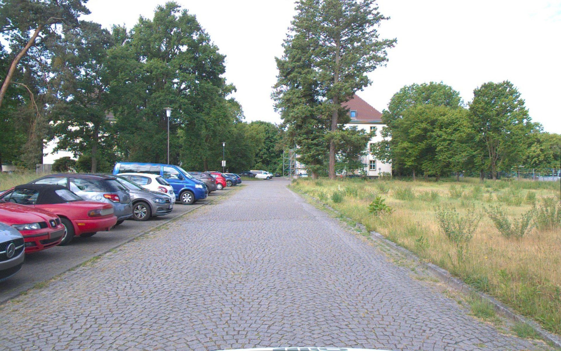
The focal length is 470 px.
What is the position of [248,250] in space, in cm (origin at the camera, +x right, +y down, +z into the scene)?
(-73, 147, 932)

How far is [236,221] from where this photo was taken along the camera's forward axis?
15328mm

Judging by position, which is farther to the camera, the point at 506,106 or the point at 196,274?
the point at 506,106

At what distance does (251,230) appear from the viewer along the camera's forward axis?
12.6m

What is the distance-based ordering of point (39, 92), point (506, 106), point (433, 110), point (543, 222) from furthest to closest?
point (433, 110) → point (506, 106) → point (39, 92) → point (543, 222)

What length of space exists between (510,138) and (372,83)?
61.1 ft

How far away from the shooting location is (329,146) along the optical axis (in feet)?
214

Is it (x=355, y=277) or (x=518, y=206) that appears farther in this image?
(x=518, y=206)

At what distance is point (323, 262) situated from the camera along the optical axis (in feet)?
26.7

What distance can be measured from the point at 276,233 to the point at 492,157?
48.7 meters

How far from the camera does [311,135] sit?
65.0 metres

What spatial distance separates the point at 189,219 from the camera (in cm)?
1607

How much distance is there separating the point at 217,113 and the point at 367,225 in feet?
204

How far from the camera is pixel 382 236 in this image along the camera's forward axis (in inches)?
466

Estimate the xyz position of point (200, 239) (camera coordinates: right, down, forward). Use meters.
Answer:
(-1.96, 1.48, 11.00)

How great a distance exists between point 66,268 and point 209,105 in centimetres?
7216

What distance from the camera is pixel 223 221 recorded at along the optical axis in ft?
50.0

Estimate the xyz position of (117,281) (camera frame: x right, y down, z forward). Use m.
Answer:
(-2.37, 1.47, 6.69)

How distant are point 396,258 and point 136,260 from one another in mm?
4833

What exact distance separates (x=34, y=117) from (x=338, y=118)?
3807cm

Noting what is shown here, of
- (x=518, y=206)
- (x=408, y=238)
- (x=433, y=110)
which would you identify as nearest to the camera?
(x=408, y=238)

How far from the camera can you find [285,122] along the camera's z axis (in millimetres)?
66467

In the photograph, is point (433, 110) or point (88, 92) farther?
point (433, 110)
